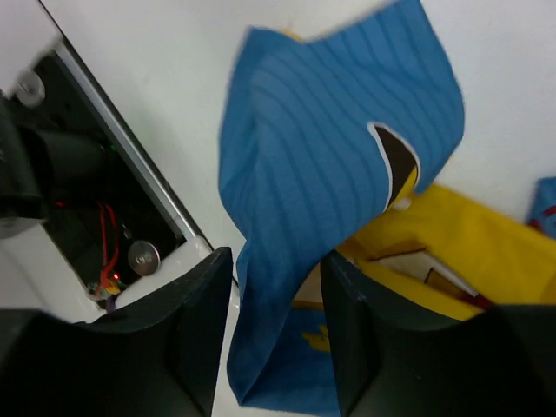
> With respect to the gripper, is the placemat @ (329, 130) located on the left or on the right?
right
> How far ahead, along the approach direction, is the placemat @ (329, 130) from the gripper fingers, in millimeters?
49 millimeters
